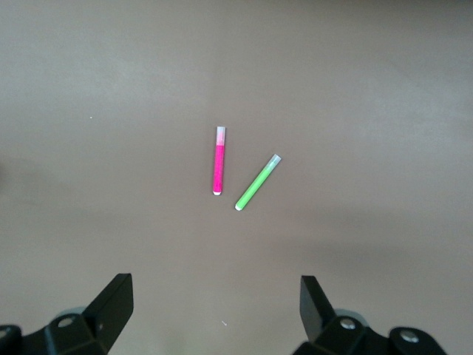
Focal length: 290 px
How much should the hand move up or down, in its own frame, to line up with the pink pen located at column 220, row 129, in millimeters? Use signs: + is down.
-108
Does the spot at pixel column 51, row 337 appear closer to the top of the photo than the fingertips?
No
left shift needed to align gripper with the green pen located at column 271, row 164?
No
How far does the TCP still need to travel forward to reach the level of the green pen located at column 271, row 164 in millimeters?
396
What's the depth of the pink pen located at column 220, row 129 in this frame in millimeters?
548
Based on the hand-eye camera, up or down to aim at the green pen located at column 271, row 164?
up
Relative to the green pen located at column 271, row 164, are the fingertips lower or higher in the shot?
Lower
